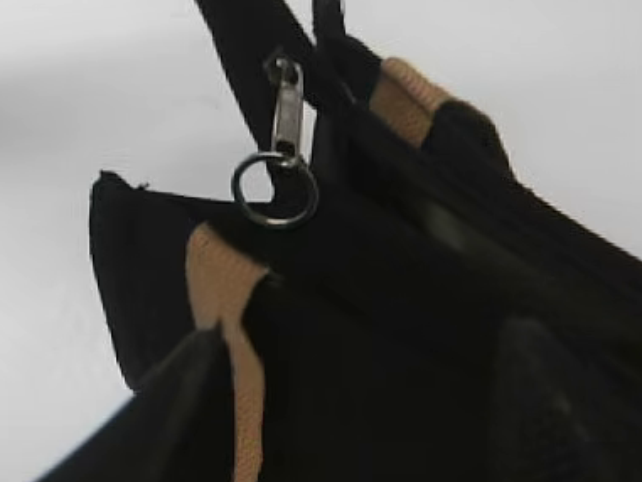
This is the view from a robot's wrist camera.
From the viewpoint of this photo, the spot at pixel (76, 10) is 539 millimetres away.
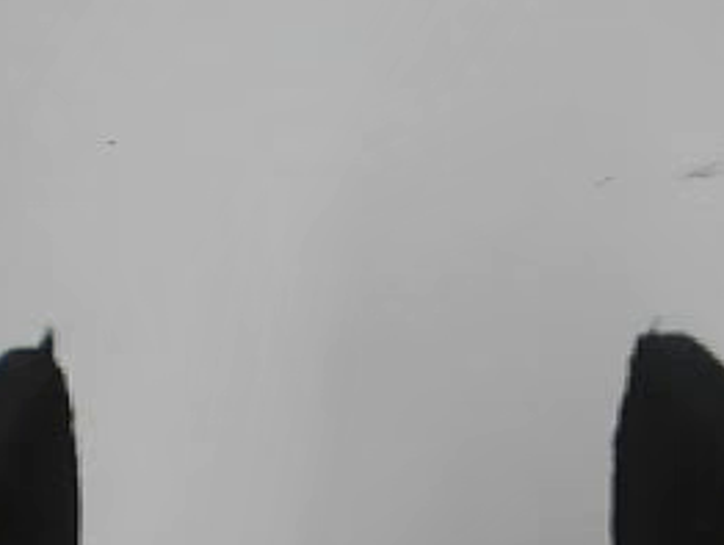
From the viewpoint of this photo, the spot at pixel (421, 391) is 347 millimetres away.
